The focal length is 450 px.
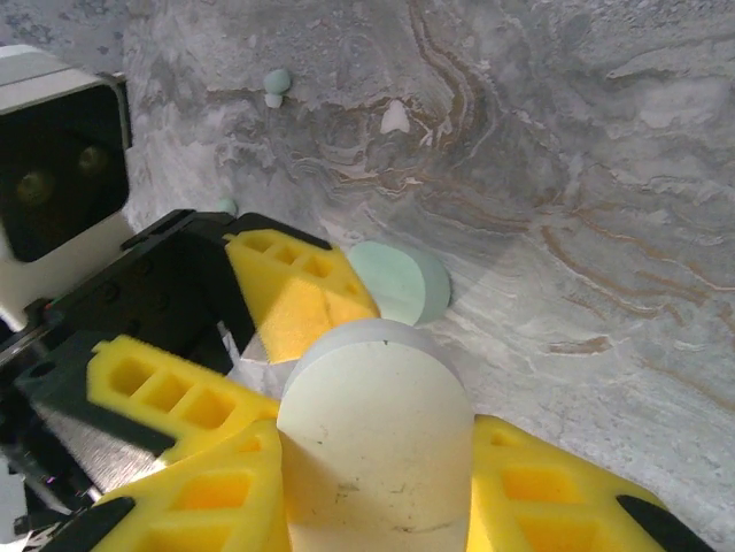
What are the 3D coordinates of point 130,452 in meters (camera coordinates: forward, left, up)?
(0.099, 0.053, -0.039)

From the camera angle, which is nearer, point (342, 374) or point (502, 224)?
point (342, 374)

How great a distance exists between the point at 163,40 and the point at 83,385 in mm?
500

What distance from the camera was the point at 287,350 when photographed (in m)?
0.178

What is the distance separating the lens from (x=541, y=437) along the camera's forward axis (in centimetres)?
19.0

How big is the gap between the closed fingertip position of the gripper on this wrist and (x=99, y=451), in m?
0.065

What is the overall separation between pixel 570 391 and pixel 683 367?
0.042 metres

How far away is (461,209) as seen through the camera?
8.46 inches

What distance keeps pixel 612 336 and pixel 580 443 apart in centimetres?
4.6

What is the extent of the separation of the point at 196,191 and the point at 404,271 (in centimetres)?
30.5

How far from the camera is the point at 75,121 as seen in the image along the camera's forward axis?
0.387 ft

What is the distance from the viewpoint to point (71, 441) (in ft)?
0.349

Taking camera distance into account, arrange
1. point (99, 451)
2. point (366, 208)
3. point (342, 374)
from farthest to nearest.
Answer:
point (366, 208)
point (99, 451)
point (342, 374)

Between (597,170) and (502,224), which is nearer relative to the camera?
(597,170)

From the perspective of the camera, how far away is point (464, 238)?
0.704ft

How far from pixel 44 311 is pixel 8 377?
2.0 cm

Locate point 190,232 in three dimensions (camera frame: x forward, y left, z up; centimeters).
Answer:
(16.5, 6.6, 1.6)

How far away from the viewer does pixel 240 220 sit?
0.174m

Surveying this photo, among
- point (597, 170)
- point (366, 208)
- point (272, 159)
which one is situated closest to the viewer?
point (597, 170)

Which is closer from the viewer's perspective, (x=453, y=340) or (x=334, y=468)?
(x=334, y=468)

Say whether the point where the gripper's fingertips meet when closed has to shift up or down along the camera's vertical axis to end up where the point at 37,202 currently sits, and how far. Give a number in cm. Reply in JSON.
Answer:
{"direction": "up", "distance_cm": 5.5}

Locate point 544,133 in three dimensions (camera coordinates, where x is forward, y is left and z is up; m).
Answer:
(0.184, -0.072, 0.059)

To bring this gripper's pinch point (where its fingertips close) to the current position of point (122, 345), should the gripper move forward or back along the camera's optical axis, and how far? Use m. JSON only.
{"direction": "forward", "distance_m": 0.026}

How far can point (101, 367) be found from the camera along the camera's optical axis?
0.370 ft

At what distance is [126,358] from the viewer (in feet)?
0.381

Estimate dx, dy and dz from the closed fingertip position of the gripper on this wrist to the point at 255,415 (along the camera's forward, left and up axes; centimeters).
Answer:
(1.6, 2.9, 0.1)

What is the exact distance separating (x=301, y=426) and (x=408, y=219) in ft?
0.558
